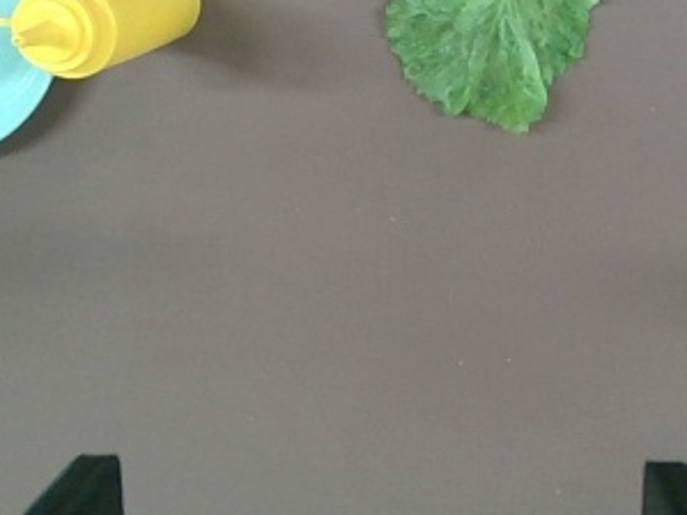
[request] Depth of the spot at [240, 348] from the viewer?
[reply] The camera is 0.627 meters from the spot at [240, 348].
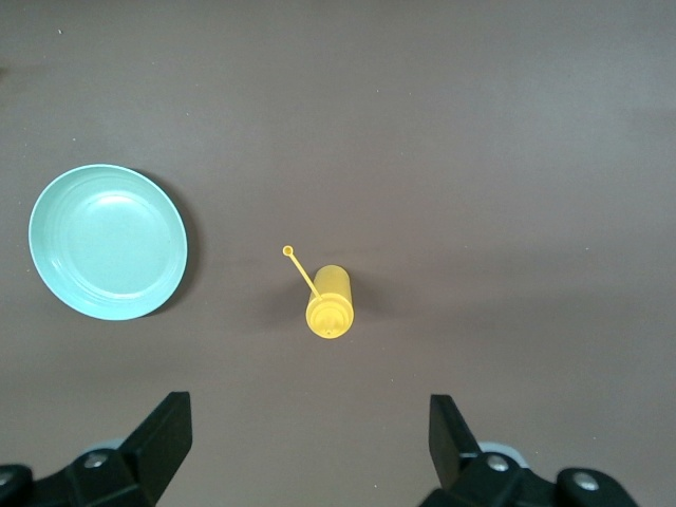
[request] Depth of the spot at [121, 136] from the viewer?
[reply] The camera is 0.511 meters from the spot at [121, 136].
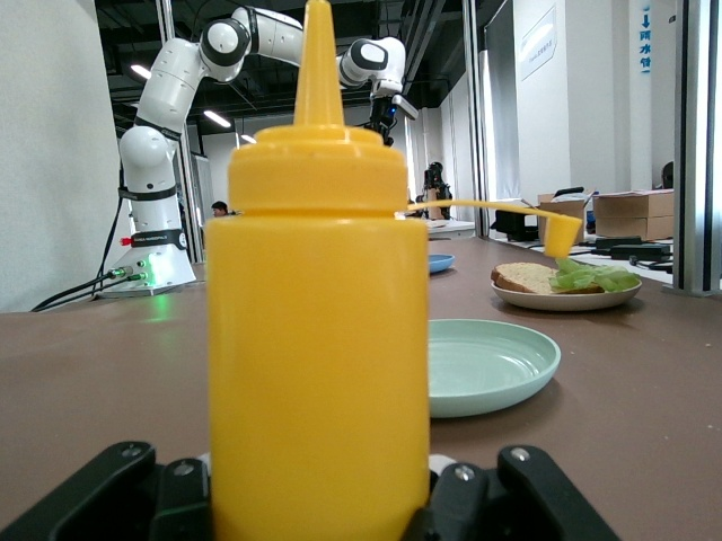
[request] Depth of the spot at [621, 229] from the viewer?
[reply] The camera is 1.398 meters from the spot at [621, 229].
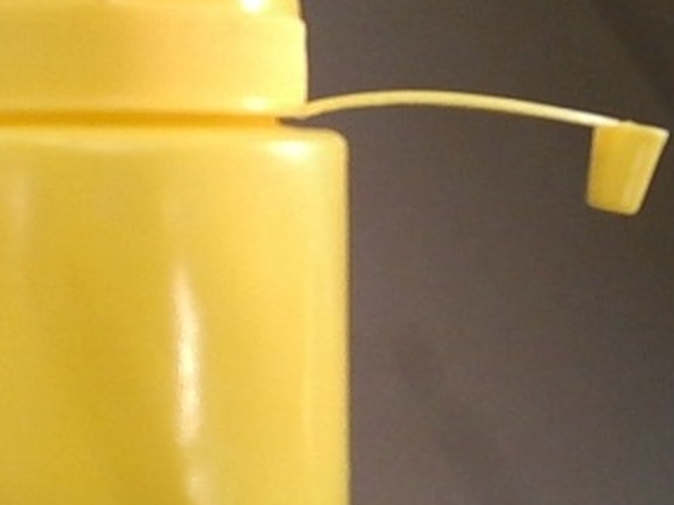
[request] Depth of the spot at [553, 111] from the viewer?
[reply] The camera is 0.257 meters from the spot at [553, 111].
